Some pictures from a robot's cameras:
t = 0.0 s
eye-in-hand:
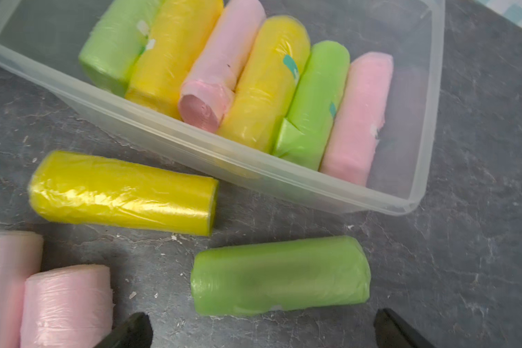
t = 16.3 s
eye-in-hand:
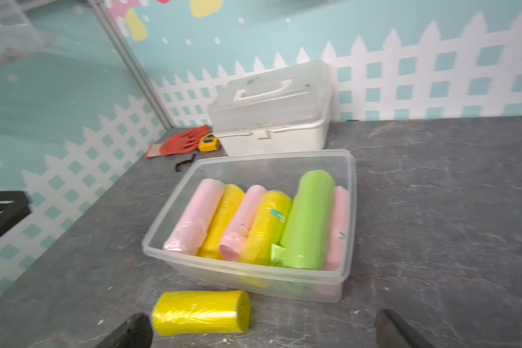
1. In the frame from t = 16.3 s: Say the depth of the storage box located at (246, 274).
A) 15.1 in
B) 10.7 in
B
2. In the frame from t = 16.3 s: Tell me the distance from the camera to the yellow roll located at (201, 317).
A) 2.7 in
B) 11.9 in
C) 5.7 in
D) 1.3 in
B
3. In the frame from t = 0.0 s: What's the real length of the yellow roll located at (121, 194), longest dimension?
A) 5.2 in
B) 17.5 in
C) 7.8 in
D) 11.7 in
A
